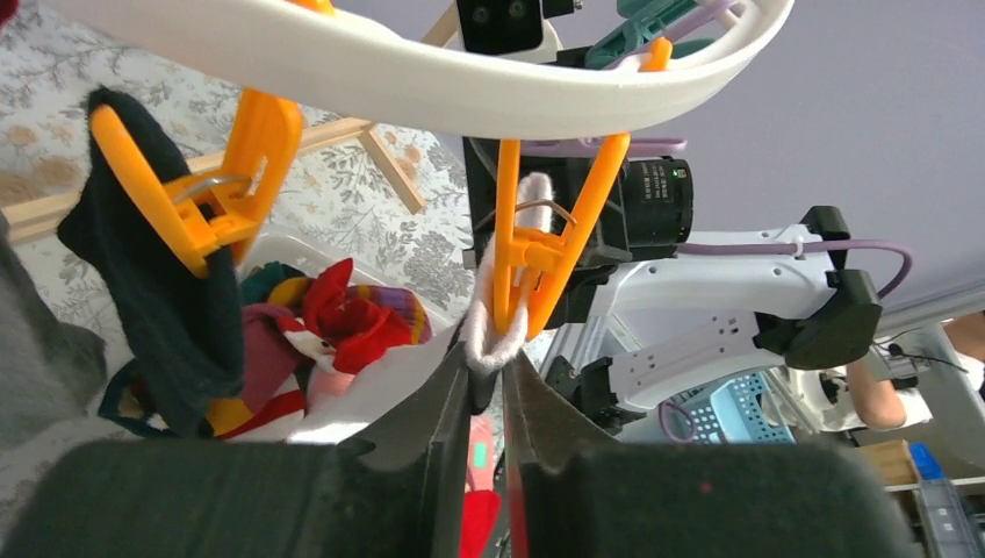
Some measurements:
Operator: What is the remaining forward travel for the fingers to reach the orange clip at [538, 260]?
Robot: 0.006 m
Operator: What is the remaining forward travel for the fingers to reach the clipped black sock?
Robot: 0.031 m
Operator: Am I to the right of the orange clip at [538, 260], meaning I should slide left? Write 1 for yes and 0 for no.
Robot: 0
Operator: Is the target, the clipped black sock, left or right of where the fingers are?
Robot: left
